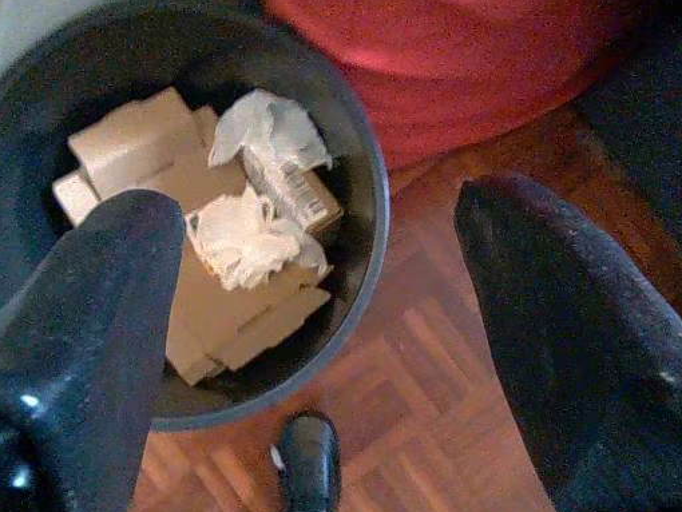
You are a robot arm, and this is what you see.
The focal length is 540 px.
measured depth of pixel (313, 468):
22.9in
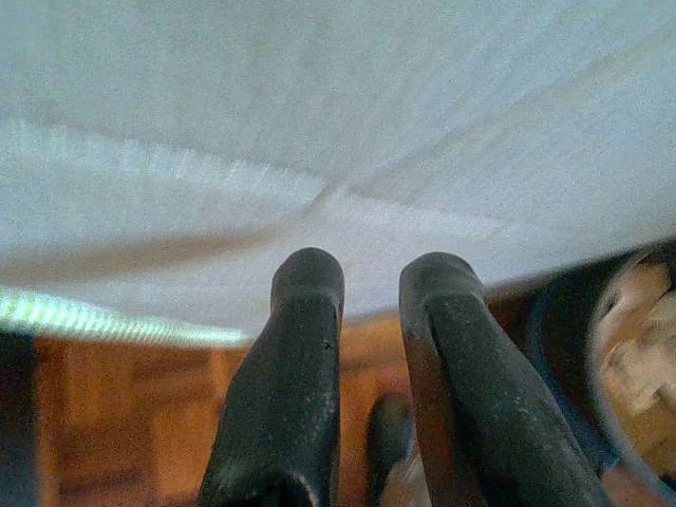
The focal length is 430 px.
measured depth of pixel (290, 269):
3.5in
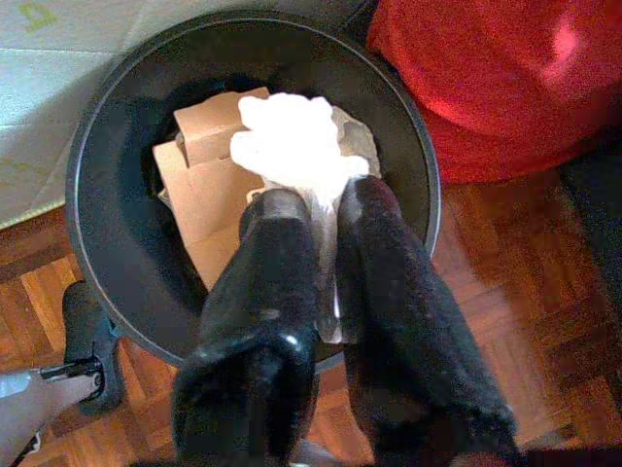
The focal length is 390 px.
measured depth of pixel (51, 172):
17.8in
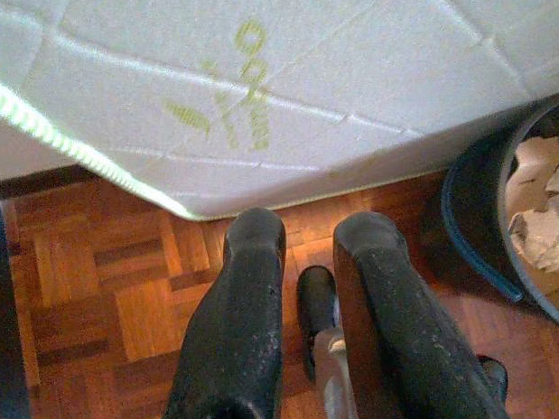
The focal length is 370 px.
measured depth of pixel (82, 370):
25.2in
